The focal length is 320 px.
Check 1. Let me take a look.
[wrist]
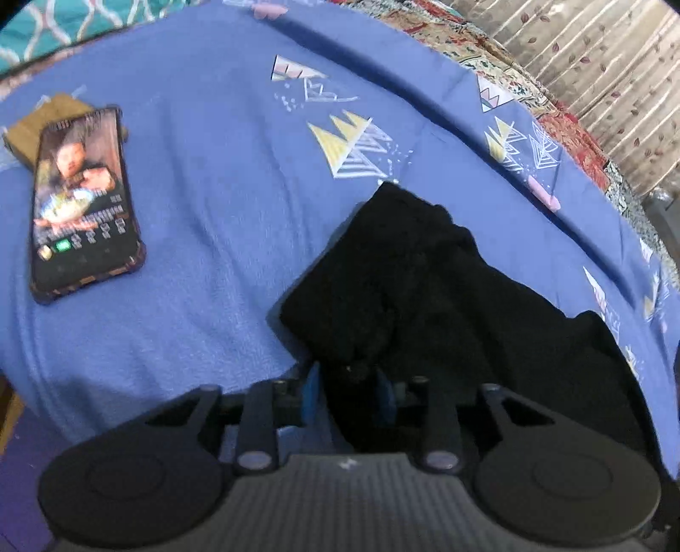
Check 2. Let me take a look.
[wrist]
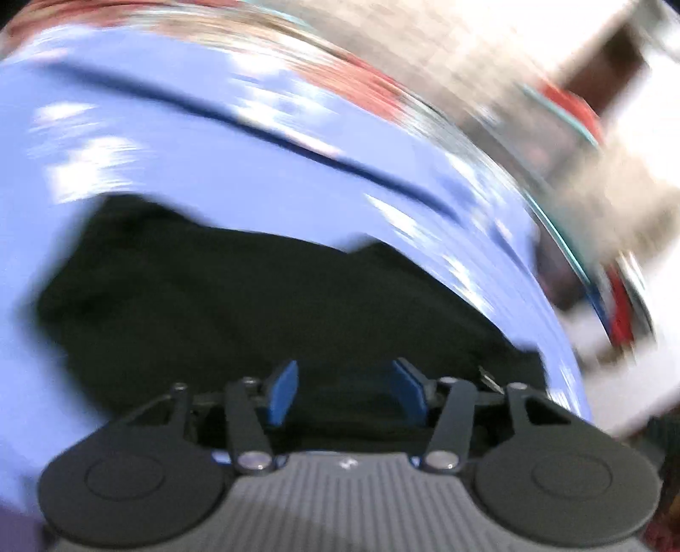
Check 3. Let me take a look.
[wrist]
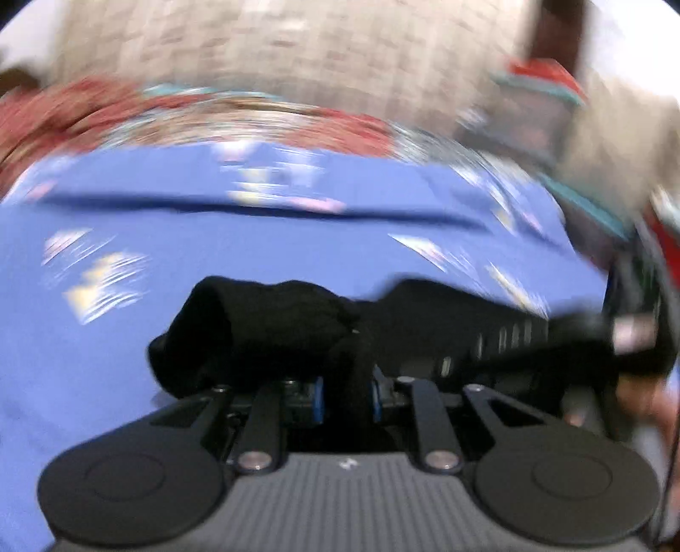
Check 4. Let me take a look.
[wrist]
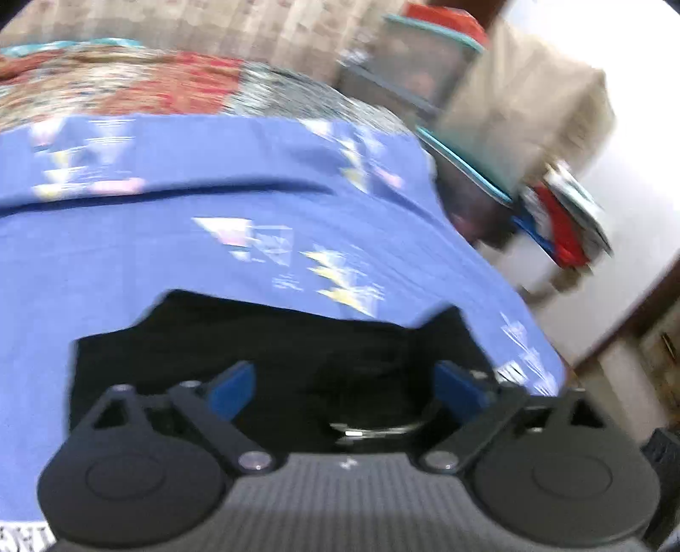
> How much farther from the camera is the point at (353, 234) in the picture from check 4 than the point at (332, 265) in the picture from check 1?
0.365 m.
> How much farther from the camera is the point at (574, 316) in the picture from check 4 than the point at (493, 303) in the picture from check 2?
0.815 m.
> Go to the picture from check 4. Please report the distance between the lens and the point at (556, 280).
0.667 m.
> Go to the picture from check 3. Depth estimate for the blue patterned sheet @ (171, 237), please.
0.398 m.
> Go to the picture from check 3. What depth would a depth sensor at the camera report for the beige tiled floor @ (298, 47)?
0.961 m.
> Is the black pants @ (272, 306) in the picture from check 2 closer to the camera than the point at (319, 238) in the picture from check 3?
Yes.
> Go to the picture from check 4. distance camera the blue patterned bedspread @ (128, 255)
0.324 m.
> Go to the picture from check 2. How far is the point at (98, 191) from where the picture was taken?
0.233 m.
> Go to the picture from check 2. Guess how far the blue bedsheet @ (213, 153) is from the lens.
0.384 m.
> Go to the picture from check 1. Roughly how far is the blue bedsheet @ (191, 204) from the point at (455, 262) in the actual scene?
0.165 m.
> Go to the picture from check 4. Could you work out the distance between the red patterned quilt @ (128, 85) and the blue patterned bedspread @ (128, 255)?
0.426 m.
